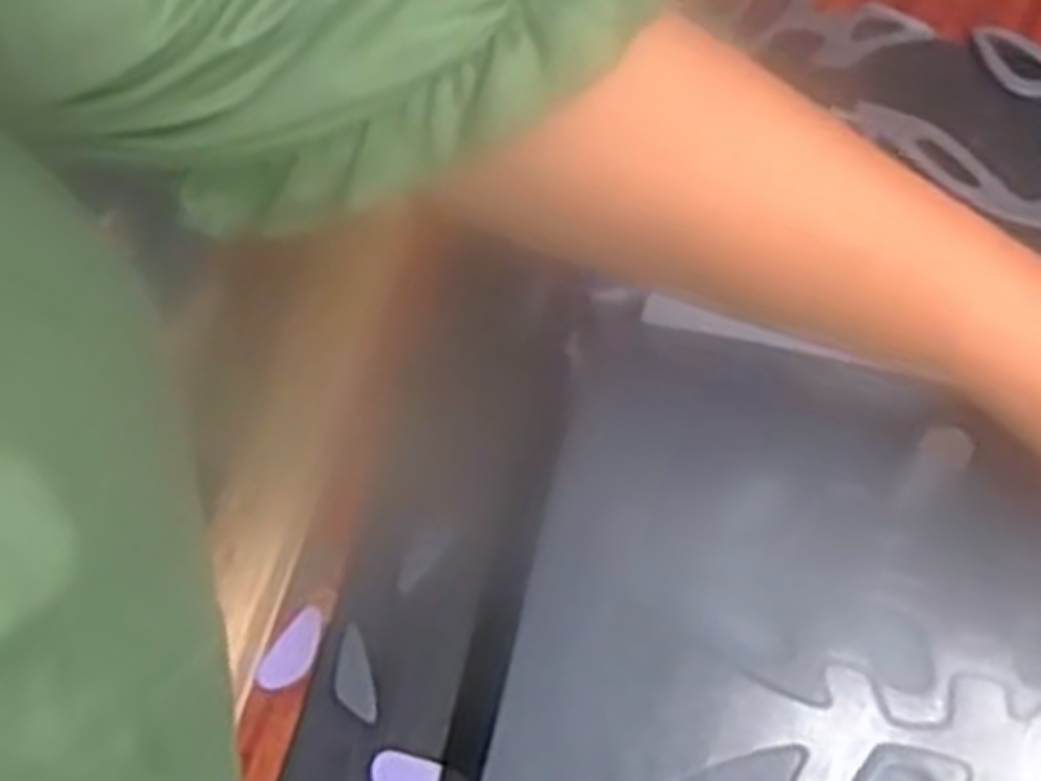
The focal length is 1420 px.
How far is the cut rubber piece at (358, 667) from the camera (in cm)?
48.9
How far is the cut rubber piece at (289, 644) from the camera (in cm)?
49.4
